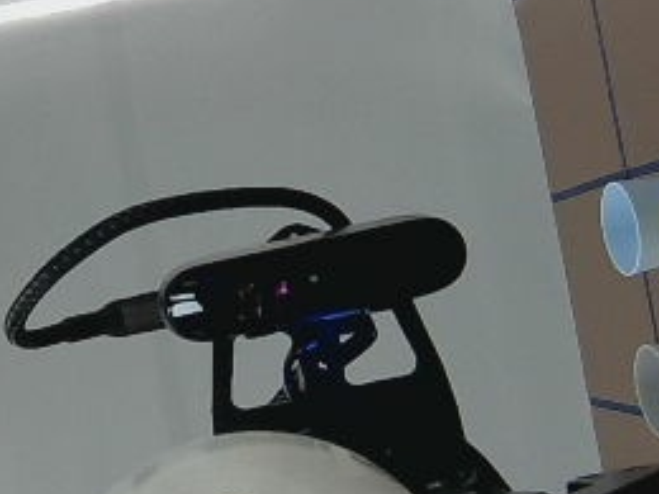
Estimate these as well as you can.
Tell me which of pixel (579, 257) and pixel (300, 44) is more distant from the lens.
Pixel (300, 44) is the farther one.

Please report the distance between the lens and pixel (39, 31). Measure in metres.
The depth is 2.29 metres.

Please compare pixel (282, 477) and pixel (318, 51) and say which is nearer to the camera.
It's pixel (282, 477).

